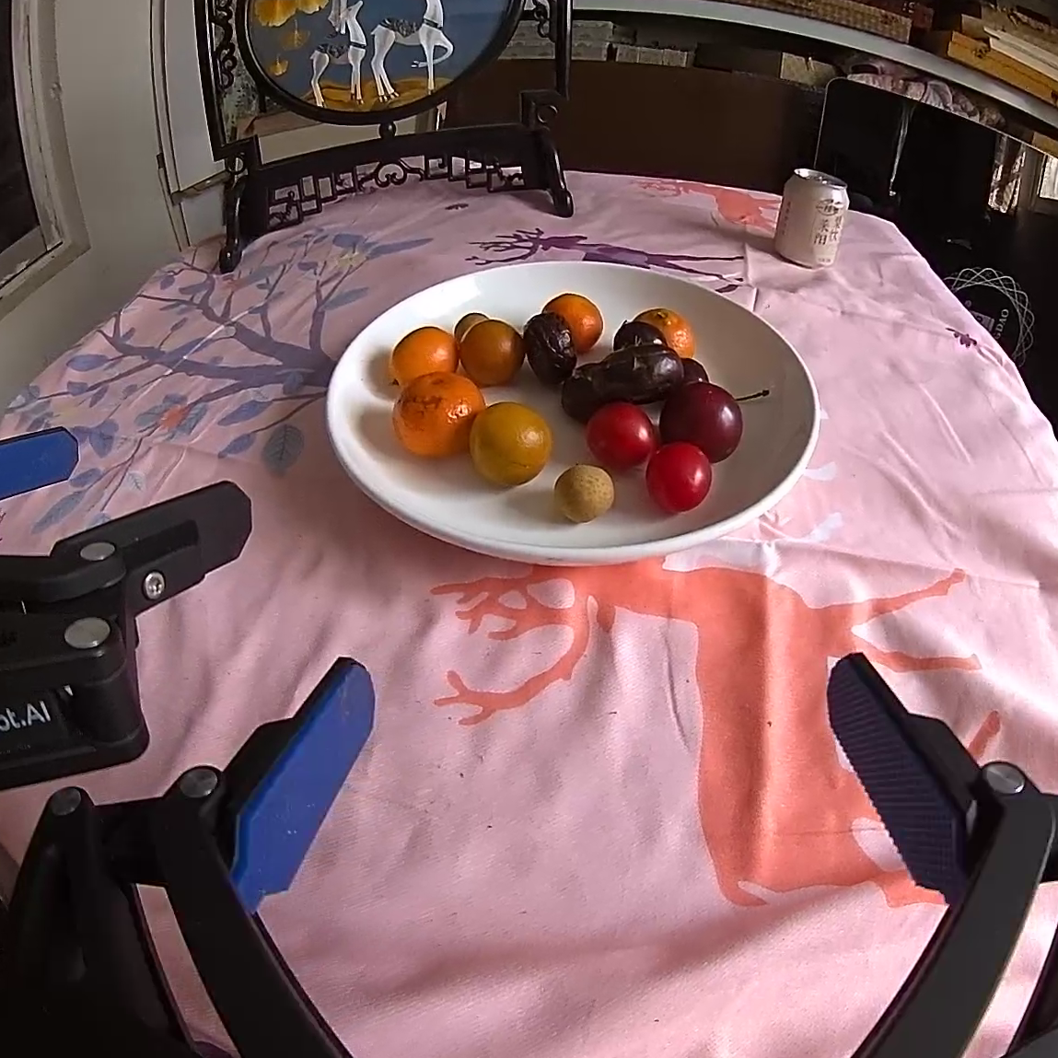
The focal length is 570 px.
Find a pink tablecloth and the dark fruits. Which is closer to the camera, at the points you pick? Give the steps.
Pink tablecloth: at (612, 823), depth ≈ 16.6 cm
Dark fruits: at (622, 381), depth ≈ 25.8 cm
Comparison: 16.6 < 25.8
Answer: pink tablecloth
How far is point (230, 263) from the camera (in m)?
0.461
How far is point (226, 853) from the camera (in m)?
0.056
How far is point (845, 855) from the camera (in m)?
0.154
